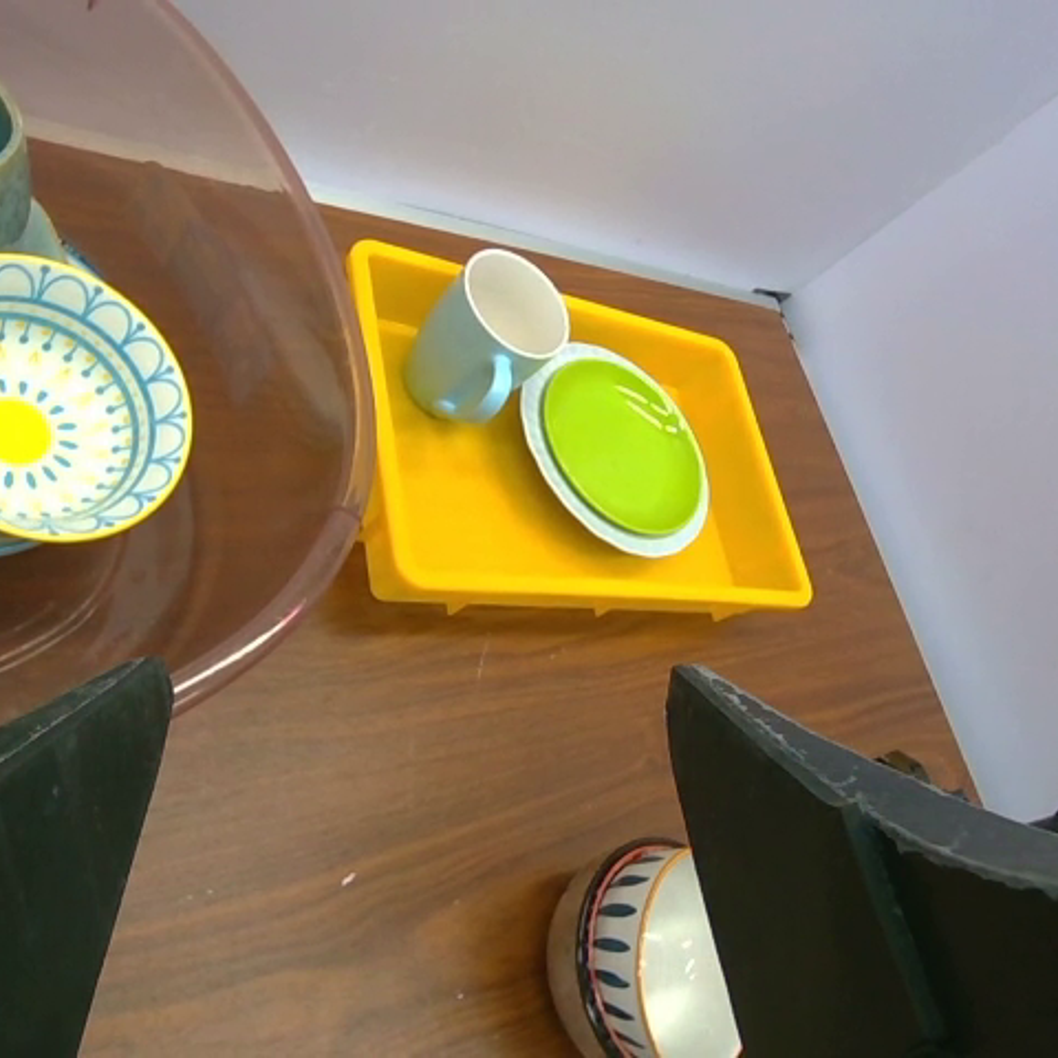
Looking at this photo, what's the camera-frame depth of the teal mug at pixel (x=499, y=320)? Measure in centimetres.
Depth: 56.4 centimetres.
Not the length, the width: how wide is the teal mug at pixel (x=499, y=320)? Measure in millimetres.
The teal mug at pixel (x=499, y=320): about 78 millimetres.
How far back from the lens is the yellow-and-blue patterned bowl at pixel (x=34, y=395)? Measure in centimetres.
Depth: 38.4 centimetres.
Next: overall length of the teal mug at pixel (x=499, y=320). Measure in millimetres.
Approximately 117 millimetres.
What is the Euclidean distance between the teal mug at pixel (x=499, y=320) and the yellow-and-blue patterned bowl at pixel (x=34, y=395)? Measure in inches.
11.5 inches
